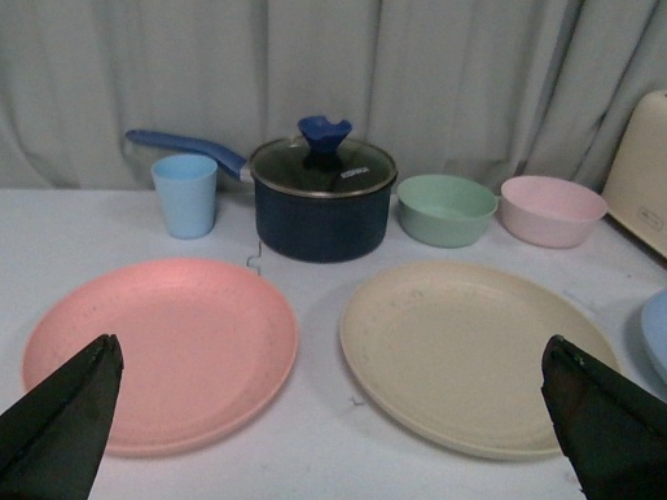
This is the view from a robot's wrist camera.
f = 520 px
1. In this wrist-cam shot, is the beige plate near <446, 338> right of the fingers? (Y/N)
Y
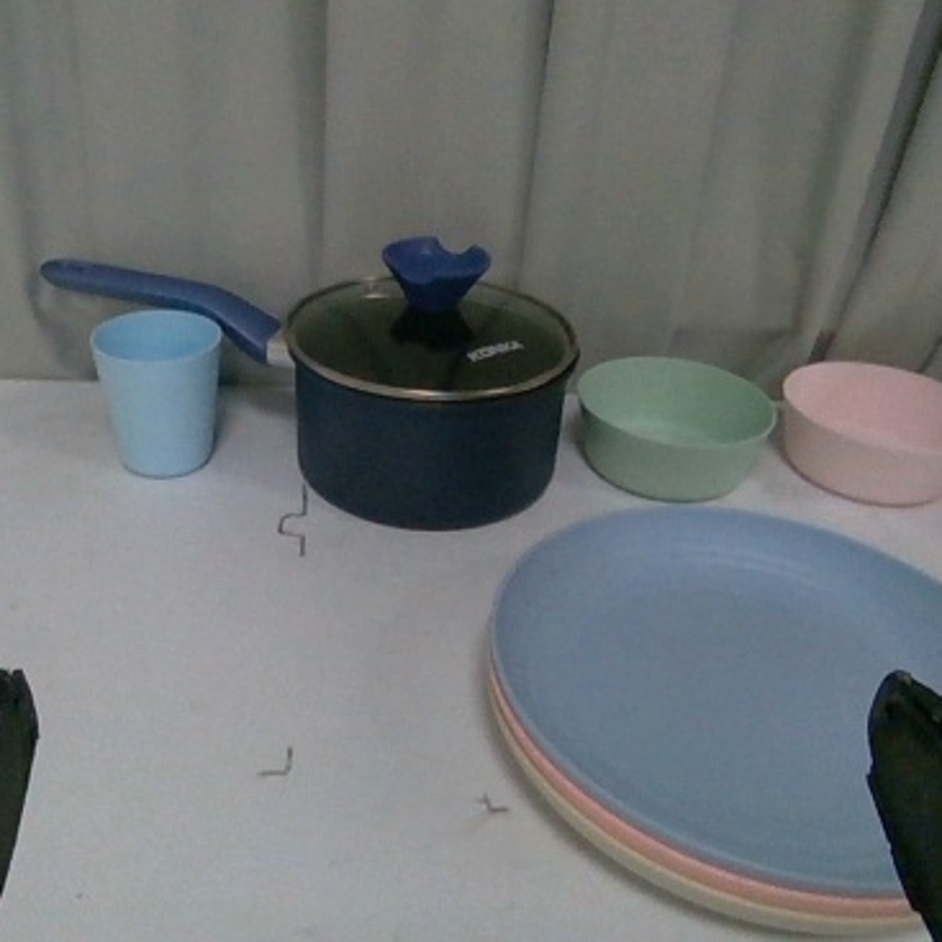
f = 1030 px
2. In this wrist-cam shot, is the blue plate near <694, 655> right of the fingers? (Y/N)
Y
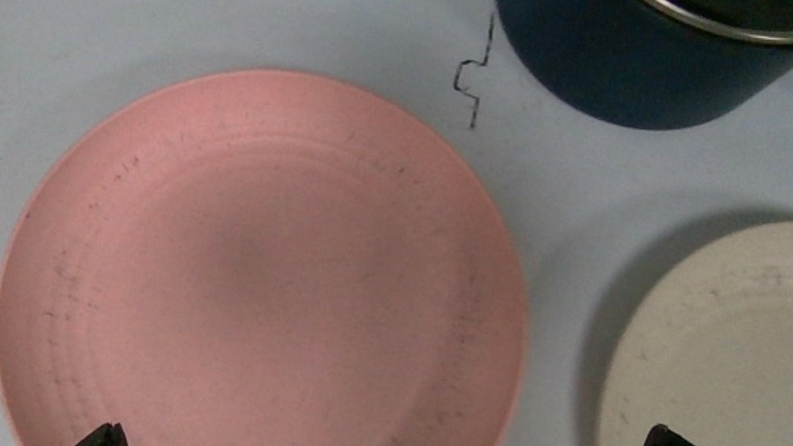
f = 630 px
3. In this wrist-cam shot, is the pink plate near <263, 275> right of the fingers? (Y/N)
N
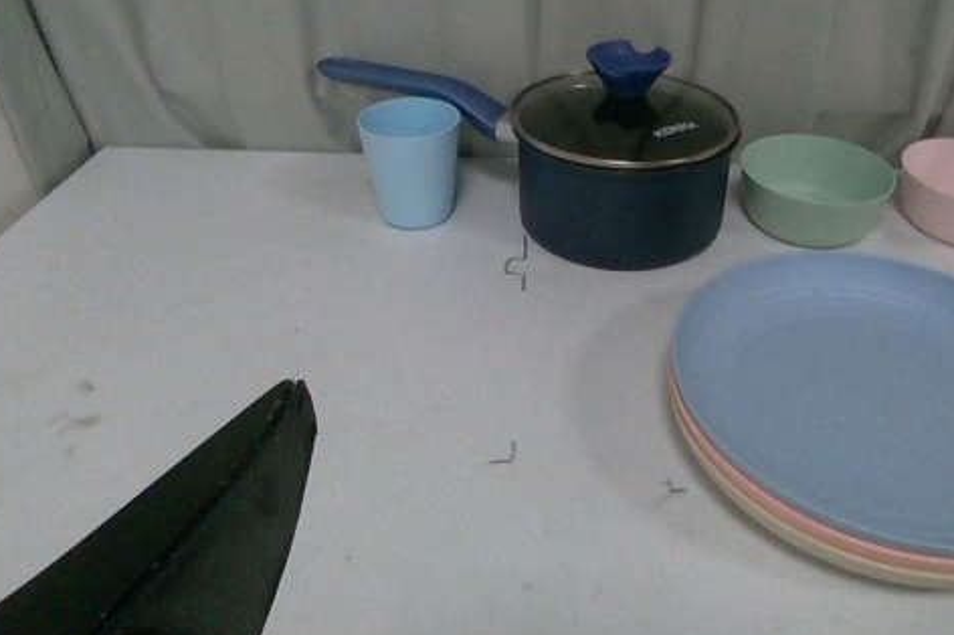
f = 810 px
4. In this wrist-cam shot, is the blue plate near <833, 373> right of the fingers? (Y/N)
Y
